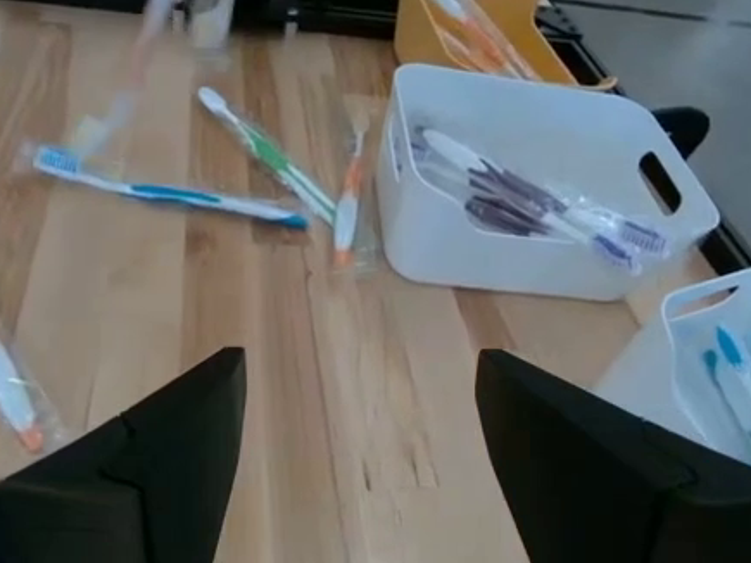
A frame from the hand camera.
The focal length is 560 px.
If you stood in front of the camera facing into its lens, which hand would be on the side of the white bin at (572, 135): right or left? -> left
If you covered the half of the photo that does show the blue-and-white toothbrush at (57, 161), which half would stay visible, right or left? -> right
